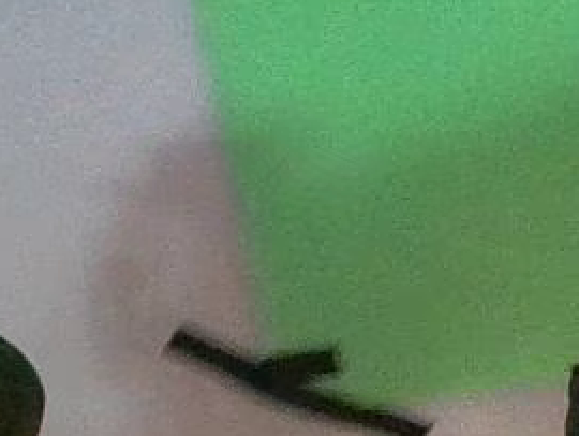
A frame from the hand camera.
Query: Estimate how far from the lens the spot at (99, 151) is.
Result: 9.7 inches
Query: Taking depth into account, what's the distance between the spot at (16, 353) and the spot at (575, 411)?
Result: 2.6 inches
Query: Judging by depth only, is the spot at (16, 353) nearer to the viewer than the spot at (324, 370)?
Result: yes
